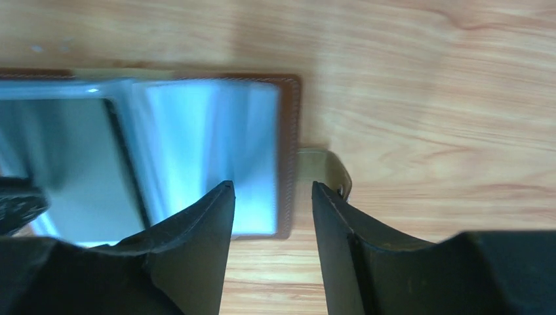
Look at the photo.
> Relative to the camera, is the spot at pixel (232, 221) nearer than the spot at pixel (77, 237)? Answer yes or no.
yes
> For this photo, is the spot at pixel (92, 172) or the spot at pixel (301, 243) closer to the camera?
the spot at pixel (92, 172)
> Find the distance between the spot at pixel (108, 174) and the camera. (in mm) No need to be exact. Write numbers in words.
one hundred forty-five millimetres
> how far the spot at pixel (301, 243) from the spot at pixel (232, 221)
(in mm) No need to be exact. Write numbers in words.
sixty-six millimetres
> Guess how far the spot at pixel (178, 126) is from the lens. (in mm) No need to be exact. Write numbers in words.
one hundred thirty-six millimetres
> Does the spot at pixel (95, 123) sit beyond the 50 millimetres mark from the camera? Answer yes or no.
yes
